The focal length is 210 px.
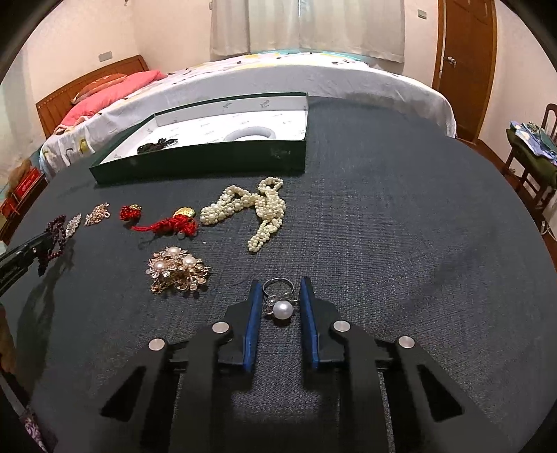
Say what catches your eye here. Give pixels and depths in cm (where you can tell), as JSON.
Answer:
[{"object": "pearl ring", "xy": [280, 301]}, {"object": "pearl brooch", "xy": [175, 268], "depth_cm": 12.7}, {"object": "pearl necklace", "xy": [258, 209]}, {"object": "green box", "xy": [194, 167], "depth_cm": 21.4}]

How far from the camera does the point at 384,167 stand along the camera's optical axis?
0.700ft

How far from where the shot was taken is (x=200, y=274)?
13.4 centimetres

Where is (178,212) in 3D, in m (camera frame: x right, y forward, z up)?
(-0.091, 0.173, 0.018)

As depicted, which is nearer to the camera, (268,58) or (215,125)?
(215,125)

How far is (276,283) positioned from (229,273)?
0.109 ft

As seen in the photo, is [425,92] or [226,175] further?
[425,92]

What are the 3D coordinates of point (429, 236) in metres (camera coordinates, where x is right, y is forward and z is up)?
(0.123, 0.147, -0.002)

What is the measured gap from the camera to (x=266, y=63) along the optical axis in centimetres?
51.7

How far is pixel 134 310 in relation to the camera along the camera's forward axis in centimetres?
12.1

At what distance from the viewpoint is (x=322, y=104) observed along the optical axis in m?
0.39

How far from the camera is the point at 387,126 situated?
308 millimetres

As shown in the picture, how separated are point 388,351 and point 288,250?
0.10 m

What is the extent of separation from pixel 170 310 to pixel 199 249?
2.04 inches

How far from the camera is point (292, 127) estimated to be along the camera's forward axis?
0.28m

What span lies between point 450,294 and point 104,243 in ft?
1.02

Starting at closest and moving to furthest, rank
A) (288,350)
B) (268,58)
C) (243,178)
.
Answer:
(288,350) → (243,178) → (268,58)

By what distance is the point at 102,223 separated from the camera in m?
0.18
